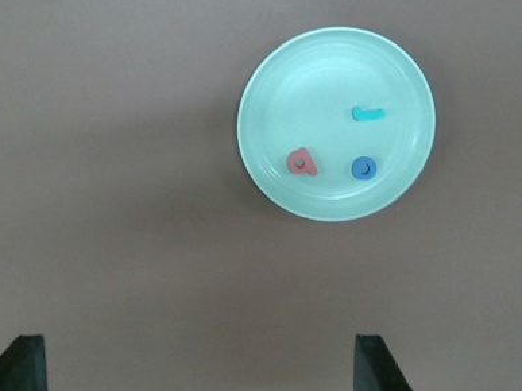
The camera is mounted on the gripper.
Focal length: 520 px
- Where's the green plate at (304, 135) relative to you, gripper frame, all three ways? Answer in a sentence.
- For the tool tip to get to the green plate, move it 8.2 centimeters to the right, 4.2 centimeters up and 38.6 centimeters forward.
